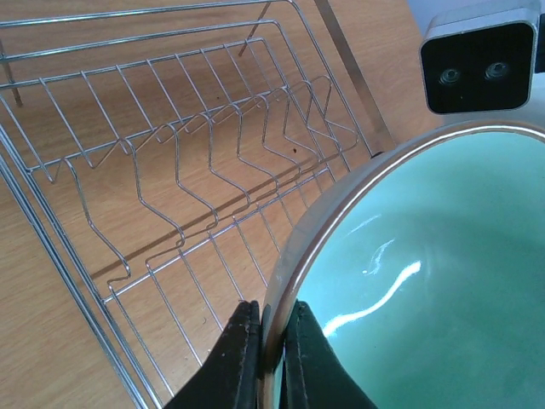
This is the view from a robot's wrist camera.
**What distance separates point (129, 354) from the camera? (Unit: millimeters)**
Roughly 269 millimeters.

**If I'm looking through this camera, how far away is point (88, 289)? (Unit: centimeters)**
Roughly 26.1 centimeters.

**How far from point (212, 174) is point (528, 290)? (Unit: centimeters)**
Roughly 27.4 centimeters.

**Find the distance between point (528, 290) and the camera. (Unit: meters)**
Roughly 0.139 meters.

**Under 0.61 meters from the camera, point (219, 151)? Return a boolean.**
True

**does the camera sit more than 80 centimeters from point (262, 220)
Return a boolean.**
False

